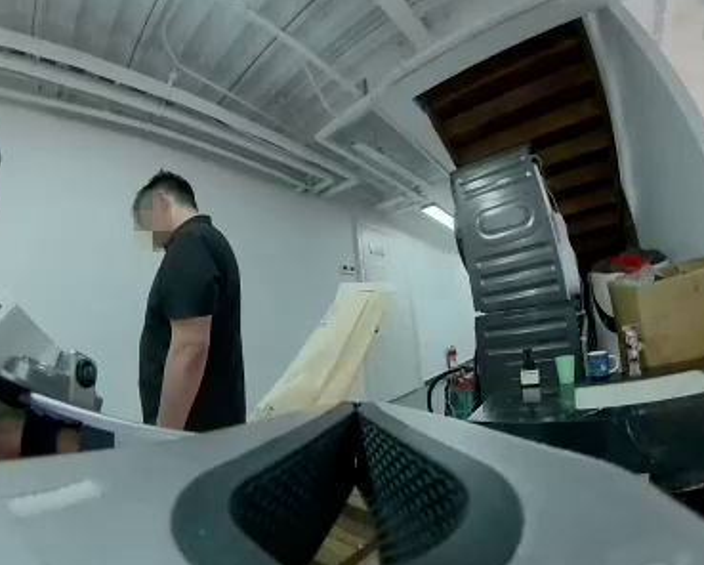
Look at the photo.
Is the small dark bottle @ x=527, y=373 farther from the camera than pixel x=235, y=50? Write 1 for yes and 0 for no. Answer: 0
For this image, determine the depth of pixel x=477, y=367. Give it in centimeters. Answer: Roughly 138.0 cm.
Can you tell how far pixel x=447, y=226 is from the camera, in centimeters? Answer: Roughly 413.5 cm.
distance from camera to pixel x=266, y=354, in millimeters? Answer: Roughly 2091 mm.
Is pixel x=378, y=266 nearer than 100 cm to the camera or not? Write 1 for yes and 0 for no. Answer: 0
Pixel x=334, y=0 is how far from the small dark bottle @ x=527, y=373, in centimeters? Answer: Roughly 204.1 cm.
